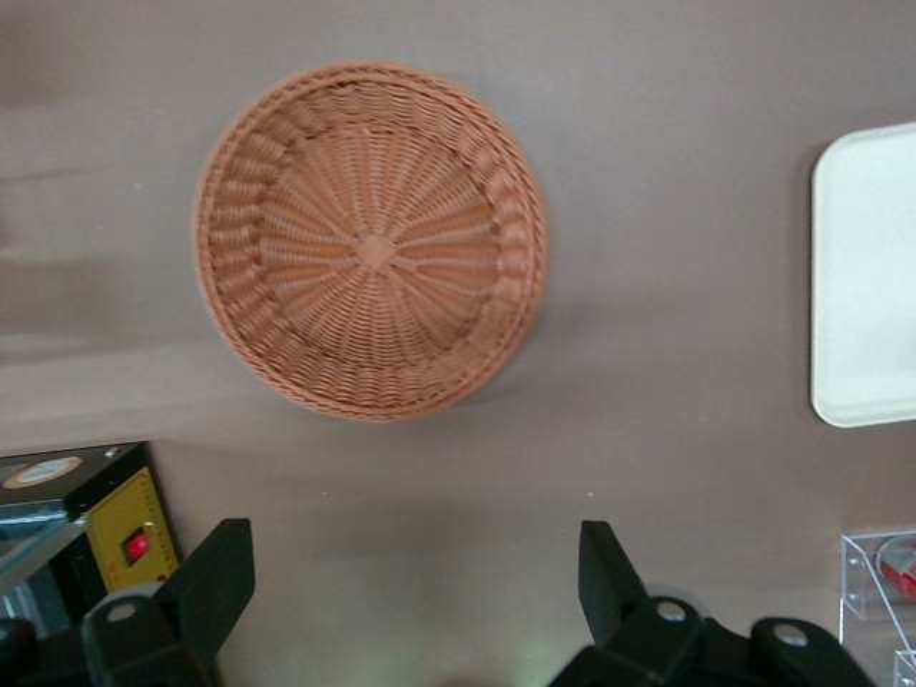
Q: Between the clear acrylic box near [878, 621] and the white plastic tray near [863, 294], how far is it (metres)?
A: It's about 0.359 meters.
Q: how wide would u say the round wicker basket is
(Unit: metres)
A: Just about 0.289 meters.
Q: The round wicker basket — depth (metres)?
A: Depth: 0.498 meters.
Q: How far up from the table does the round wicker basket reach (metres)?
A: It's 0.057 meters tall.
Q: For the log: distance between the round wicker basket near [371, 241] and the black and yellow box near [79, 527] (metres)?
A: I get 0.345 meters.
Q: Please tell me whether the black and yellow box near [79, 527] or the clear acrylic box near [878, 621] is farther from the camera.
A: The clear acrylic box is farther.
